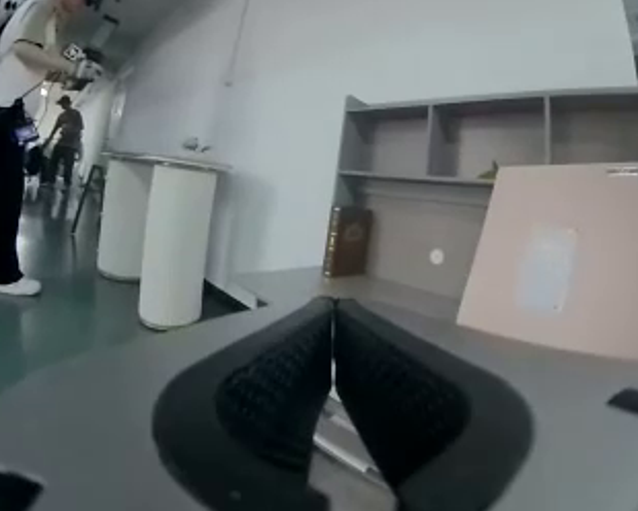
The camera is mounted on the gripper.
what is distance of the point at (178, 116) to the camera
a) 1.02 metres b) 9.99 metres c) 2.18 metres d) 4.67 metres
c) 2.18 metres
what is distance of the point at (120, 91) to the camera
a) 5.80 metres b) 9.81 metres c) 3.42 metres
c) 3.42 metres
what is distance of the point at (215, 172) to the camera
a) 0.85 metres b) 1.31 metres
b) 1.31 metres
